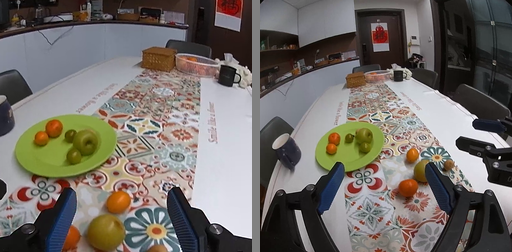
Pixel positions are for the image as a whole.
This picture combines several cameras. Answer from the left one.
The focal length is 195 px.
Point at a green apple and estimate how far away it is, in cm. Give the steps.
Position in the image: (85, 141)
Edges: (76, 132), (96, 150)
Size in pixels = √((96 − 76)² + (150 − 132)²) = 27 px
Actual size ≈ 5.1 cm
Depth = focal length × actual size ÷ size in pixels = 195 × 5.1 ÷ 27 = 36.8 cm
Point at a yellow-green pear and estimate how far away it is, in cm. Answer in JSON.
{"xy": [105, 232], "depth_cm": 21.0}
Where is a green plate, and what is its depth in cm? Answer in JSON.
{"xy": [43, 164], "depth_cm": 34.6}
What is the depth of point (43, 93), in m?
0.677
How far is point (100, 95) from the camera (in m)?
0.652
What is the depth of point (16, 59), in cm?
102.4
